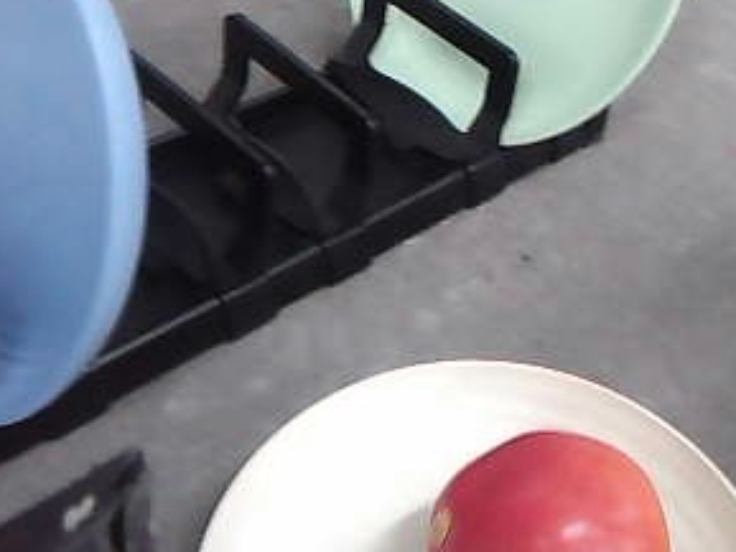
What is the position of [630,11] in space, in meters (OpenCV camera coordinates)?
(0.127, -0.130, 0.548)

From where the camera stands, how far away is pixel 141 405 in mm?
484

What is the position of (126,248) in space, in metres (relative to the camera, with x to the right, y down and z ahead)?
(-0.074, -0.009, 0.378)

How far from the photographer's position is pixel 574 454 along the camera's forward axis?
0.38 meters

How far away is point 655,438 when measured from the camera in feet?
1.48

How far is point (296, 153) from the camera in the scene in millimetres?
581

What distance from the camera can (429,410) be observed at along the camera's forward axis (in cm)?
46.6

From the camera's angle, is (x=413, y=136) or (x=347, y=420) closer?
(x=347, y=420)

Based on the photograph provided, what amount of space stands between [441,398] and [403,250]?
107 mm

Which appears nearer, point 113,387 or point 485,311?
point 113,387

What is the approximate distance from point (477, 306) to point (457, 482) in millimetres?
154

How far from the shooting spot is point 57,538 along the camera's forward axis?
4.28 inches

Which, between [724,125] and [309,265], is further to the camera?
[724,125]

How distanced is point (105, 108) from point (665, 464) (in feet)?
0.81

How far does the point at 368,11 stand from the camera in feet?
2.00

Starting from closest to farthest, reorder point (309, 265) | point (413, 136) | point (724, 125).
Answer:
point (309, 265) → point (413, 136) → point (724, 125)

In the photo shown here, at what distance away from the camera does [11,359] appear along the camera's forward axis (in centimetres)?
44.8

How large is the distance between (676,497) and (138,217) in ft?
0.74

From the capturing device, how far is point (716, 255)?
22.16 inches

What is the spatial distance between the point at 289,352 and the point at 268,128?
142 mm

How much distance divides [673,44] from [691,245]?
19.2cm

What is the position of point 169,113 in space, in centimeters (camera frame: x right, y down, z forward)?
(-8.4, -7.0, 51.2)

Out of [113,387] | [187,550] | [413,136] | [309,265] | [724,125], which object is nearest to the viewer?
[187,550]
